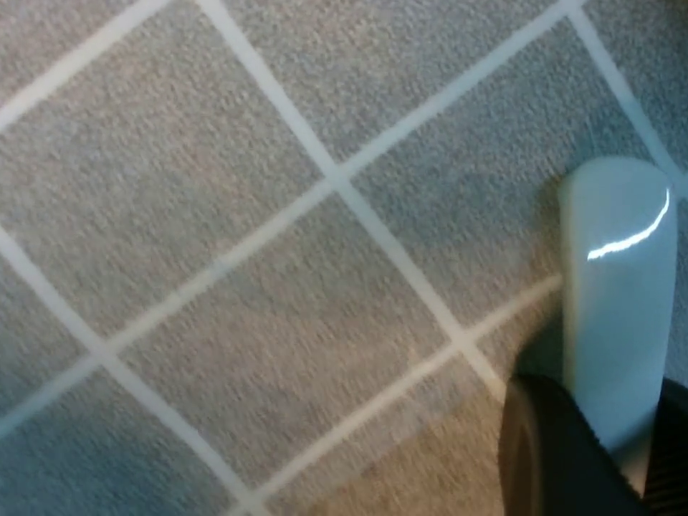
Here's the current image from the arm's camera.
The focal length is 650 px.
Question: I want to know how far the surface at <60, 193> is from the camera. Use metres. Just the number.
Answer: 0.093

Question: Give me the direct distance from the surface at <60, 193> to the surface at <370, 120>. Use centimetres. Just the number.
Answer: 4.6

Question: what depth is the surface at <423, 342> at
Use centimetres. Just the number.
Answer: 10.6

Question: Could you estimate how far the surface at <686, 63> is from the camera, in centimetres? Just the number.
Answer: 10.2

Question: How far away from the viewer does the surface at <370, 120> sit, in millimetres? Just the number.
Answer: 97

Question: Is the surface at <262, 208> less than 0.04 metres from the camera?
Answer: No

